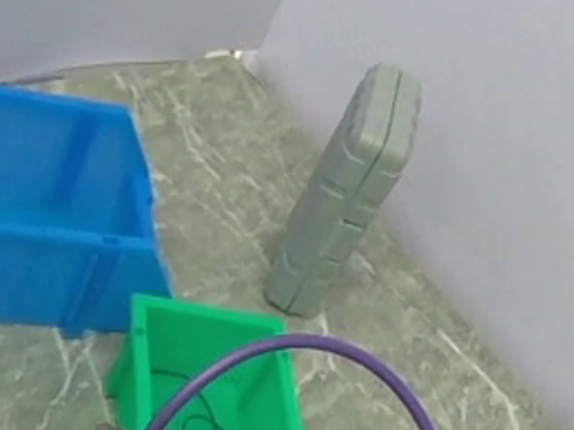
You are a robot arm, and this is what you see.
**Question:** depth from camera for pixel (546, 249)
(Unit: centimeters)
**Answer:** 91.8 centimeters.

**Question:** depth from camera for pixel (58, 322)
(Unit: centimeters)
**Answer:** 71.8 centimeters.

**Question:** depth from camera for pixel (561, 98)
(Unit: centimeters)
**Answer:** 88.0 centimeters.

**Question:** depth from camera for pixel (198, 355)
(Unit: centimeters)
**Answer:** 72.1 centimeters.

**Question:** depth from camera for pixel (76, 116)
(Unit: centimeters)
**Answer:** 74.8 centimeters.

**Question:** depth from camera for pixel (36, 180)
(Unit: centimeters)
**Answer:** 78.5 centimeters.

